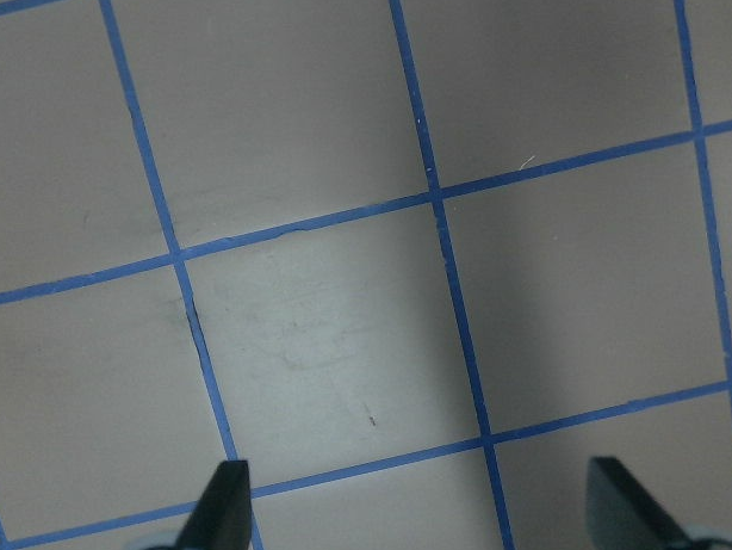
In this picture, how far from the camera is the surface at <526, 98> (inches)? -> 19.0 in
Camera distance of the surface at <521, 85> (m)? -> 0.482 m
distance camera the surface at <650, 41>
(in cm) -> 47.6 cm
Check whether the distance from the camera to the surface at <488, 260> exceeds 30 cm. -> yes
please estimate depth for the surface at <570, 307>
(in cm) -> 51.1 cm
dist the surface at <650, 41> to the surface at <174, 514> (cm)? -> 62.0 cm
